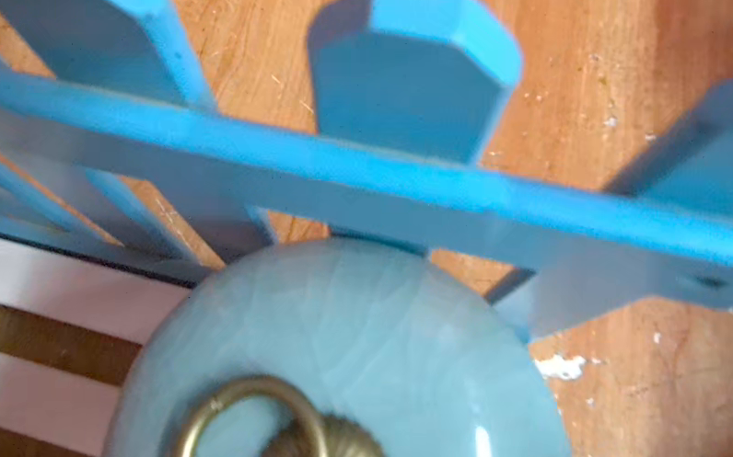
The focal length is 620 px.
Question: Using depth, how far is the spot at pixel (389, 42) from the spot at pixel (86, 281)? Tell me briefly.
Answer: Straight line: 17.4 centimeters.

Question: camera to the spot at pixel (86, 281) longer than camera to the spot at pixel (313, 293)? Answer yes or no.
Answer: yes

Question: Judge whether the spot at pixel (714, 439) lies more than 10 centimeters away from the camera. Answer yes or no.
Answer: yes

Question: Length of the straight line joining the spot at pixel (626, 214) and the spot at pixel (714, 439)? Answer in a sentence.
Answer: They're about 17.0 centimeters apart.

Question: Depth estimate for the spot at pixel (389, 42), please. Tell me briefly.
Answer: Depth: 6.2 centimeters.

Question: How far away does the spot at pixel (30, 409) sit from the point where this was shot? Answer in a sentence.
Answer: The depth is 19.0 centimeters.

Question: How far back from the lens is the spot at pixel (626, 214)? Tell me briefly.
Answer: About 7.6 centimeters from the camera.

Question: Under 20 centimeters from the camera, the spot at pixel (616, 244)? Answer yes or no.
Answer: yes

